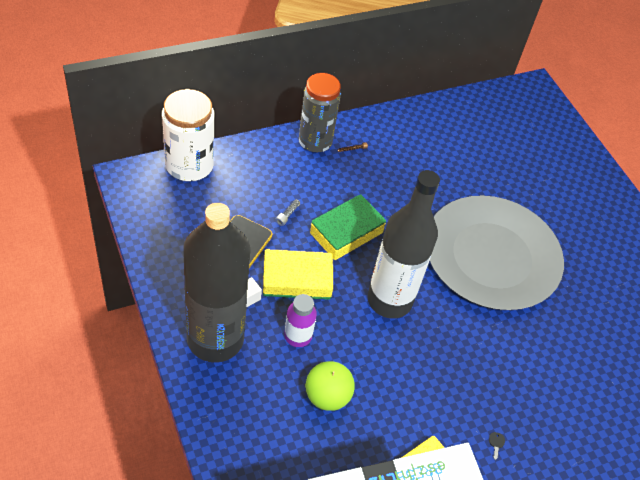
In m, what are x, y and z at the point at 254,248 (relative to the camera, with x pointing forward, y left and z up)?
(1.399, 0.108, -0.014)

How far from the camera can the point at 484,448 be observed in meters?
1.240

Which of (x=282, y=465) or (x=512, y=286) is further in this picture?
(x=512, y=286)

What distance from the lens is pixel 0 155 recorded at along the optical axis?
7.436 ft

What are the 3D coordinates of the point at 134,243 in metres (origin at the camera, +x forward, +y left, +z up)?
(1.389, 0.305, -0.006)

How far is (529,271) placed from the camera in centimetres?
143.7

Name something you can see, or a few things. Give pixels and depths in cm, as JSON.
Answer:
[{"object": "bottle", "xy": [405, 251], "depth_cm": 121.2}, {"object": "jar", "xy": [188, 135], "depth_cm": 138.1}]

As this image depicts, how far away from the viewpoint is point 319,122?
1483 mm

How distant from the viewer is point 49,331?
1971 mm

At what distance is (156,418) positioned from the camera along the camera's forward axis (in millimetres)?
1872

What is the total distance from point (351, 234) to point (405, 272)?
0.592 feet

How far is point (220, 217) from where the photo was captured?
1049 millimetres

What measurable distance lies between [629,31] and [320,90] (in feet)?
6.033

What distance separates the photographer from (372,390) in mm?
1276

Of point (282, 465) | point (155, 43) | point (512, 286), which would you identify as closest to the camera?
point (282, 465)

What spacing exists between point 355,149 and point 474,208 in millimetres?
245

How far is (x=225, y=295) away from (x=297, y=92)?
0.654 meters

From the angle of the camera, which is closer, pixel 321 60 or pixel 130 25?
pixel 321 60
